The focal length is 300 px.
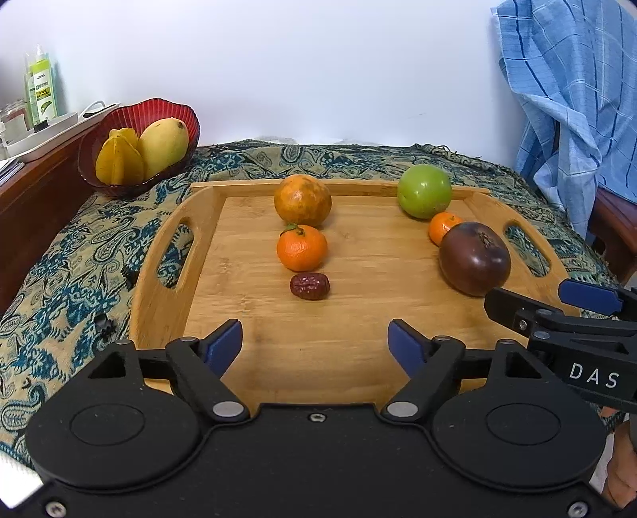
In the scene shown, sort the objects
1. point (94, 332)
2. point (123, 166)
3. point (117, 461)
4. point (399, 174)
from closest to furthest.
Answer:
point (117, 461) → point (94, 332) → point (123, 166) → point (399, 174)

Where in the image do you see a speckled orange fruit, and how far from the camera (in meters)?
[303,200], 0.257 meters

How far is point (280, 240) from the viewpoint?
233 millimetres

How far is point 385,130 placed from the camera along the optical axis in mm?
622

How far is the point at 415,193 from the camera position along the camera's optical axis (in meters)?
0.285

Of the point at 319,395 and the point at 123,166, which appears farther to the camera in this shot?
the point at 123,166

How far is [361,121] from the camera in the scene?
609 millimetres

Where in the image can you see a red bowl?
(159, 116)

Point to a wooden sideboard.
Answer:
(24,191)

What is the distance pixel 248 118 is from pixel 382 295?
1.719 ft

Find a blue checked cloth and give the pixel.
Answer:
(569, 92)

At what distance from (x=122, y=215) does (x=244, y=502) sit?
395mm

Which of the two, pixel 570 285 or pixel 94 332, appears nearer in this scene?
pixel 570 285

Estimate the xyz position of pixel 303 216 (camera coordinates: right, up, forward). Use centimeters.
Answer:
(-1.1, 3.0, 26.1)

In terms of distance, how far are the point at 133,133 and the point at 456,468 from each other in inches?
17.80

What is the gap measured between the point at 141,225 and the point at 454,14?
719mm

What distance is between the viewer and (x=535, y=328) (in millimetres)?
102

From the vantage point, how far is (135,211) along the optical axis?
0.336m

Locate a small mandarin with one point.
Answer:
(443, 226)

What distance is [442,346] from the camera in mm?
92

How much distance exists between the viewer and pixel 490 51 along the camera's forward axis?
49.3cm

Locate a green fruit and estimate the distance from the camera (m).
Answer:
(424, 191), 0.281 m

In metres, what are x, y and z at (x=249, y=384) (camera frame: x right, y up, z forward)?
(-0.041, -0.081, 0.166)
